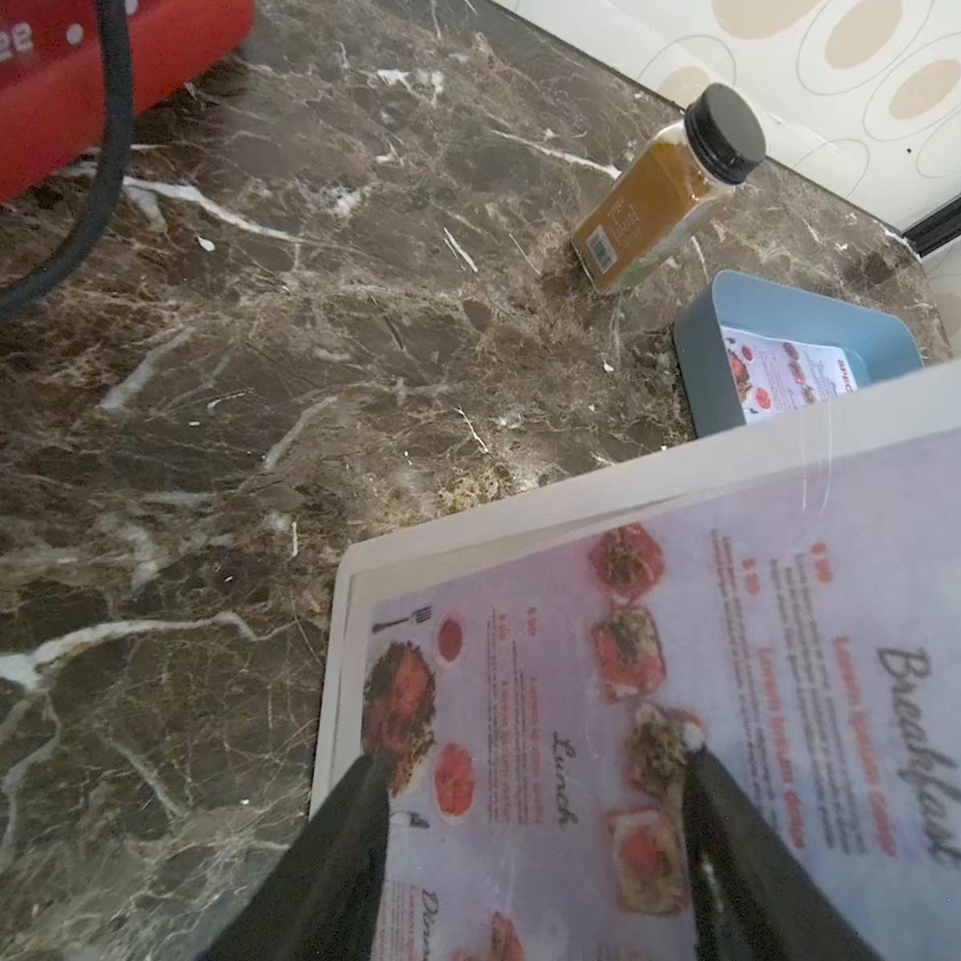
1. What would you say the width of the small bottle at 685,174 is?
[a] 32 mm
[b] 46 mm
b
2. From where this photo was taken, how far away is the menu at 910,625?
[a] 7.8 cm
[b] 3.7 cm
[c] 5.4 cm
a
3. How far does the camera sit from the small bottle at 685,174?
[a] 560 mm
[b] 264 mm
b
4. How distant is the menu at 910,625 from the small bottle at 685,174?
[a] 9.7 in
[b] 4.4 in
a
